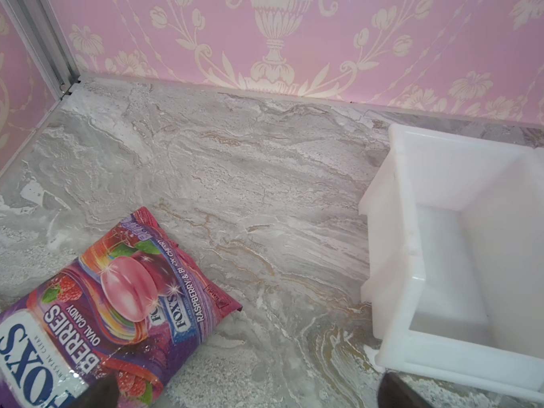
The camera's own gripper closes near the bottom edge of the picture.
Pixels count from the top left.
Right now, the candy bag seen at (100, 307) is 5.5 in from the gripper tips.
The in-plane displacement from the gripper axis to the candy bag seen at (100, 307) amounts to 4.1 in to the left and 1.5 in down.
